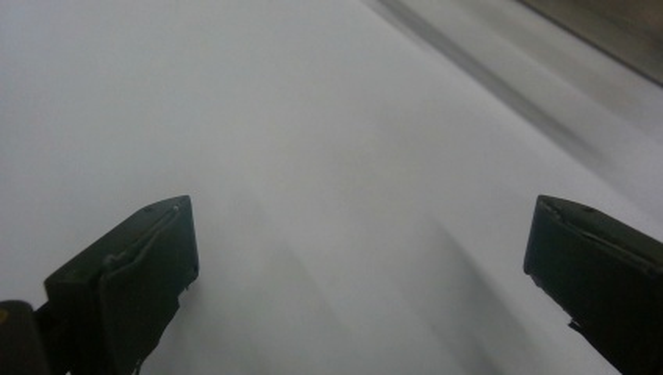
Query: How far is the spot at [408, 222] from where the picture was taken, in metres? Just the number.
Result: 0.129
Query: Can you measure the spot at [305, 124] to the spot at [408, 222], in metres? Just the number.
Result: 0.061
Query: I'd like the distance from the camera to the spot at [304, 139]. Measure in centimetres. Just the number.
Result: 14.5
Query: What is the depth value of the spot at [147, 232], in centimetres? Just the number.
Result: 6.8
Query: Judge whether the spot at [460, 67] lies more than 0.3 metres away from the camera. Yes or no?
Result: No.
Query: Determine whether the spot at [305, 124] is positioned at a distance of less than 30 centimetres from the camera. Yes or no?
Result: Yes.
